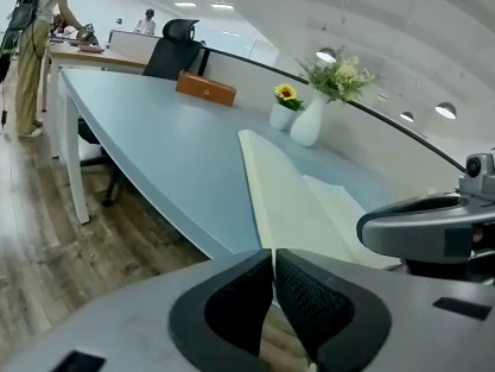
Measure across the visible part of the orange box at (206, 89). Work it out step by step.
Physical span ≈ 23.8 cm
Opposite edges: (178, 80), (234, 98)
Apparent span = √((234 - 178)² + (98 - 80)²) = 59 px
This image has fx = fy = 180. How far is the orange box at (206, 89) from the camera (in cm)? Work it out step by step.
Depth = focal length × physical span / apparent span = 180 × 23.8 / 59 = 72.6 cm
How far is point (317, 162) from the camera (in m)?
0.535
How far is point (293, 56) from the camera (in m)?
4.810
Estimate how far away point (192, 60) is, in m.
0.927
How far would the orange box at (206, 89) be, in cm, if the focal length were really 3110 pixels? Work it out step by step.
Depth = focal length × physical span / apparent span = 3110 × 23.8 / 59 = 1254.5 cm
